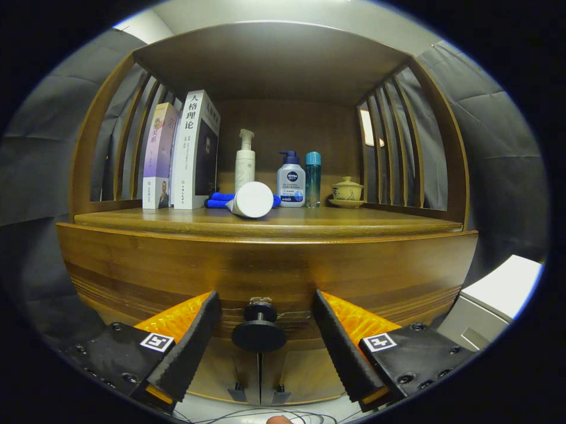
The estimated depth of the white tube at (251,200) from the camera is 179mm.
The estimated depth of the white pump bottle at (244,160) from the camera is 391mm.
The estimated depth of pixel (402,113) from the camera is 309mm.
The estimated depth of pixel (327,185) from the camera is 521mm.
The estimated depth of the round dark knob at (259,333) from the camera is 100mm.
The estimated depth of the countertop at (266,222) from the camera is 163mm.
